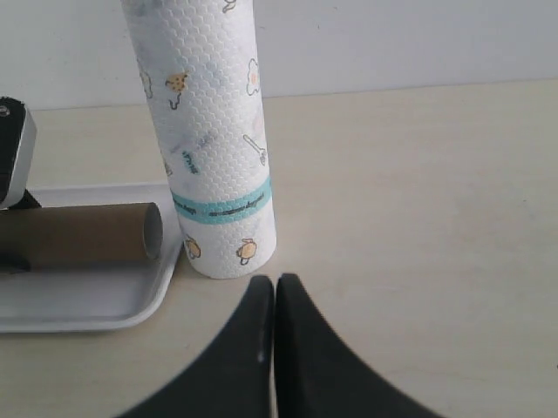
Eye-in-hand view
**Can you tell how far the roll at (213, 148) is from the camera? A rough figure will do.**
296 millimetres

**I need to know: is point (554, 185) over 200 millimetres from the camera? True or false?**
true

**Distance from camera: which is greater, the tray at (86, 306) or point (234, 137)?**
the tray at (86, 306)

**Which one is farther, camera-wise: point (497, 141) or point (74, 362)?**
point (497, 141)

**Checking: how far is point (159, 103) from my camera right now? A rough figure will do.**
284 millimetres

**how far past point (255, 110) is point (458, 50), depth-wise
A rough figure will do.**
317 millimetres

